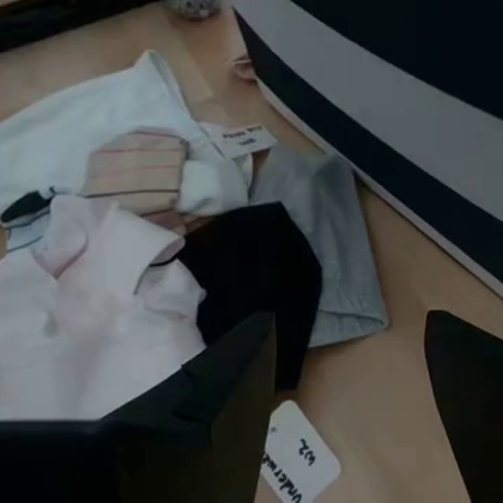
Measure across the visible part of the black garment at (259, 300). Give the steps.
Physical span ≈ 7.7 cm
Opposite edges: (198, 320), (321, 281)
Span in the image = √((321 − 198)² + (320 − 281)²) = 129 px
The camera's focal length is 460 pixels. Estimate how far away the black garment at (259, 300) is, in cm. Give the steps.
Distance from the camera = focal length × physical span / span in the image = 460 × 7.7 / 129 = 27.5 cm
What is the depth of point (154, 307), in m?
0.26
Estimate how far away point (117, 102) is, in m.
0.45
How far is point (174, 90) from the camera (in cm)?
44.6
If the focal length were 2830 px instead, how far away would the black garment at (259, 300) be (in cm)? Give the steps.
Distance from the camera = focal length × physical span / span in the image = 2830 × 7.7 / 129 = 168.9 cm
